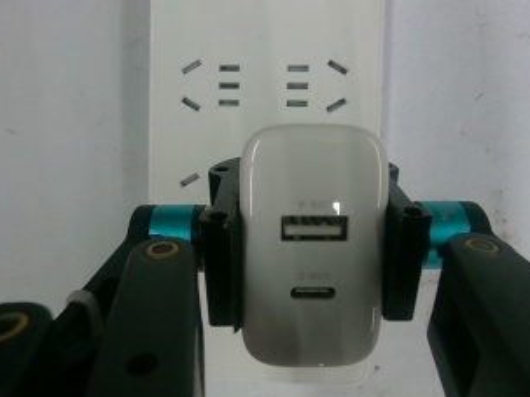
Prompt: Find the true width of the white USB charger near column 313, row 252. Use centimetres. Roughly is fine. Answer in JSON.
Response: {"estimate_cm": 3}

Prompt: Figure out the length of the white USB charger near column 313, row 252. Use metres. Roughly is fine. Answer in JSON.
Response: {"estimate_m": 0.06}

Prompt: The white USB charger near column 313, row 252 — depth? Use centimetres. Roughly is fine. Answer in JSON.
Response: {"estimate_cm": 9}

